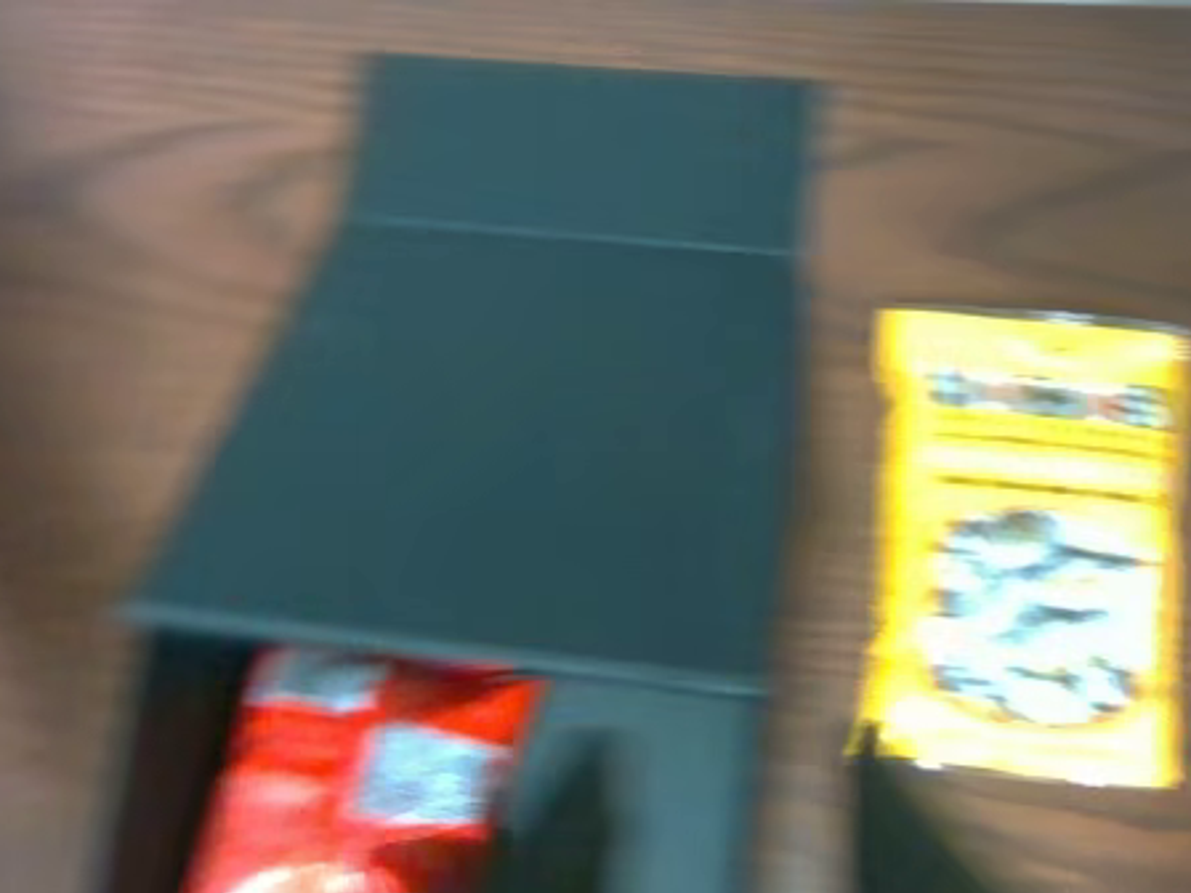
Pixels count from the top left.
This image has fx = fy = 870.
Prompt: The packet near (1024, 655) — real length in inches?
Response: roughly 7.0 in

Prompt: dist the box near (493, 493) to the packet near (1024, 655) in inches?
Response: roughly 8.2 in

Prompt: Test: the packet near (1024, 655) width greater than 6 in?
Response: nope

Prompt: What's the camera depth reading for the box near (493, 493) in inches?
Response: roughly 11.9 in

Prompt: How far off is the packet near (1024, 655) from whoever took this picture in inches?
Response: roughly 13.0 in

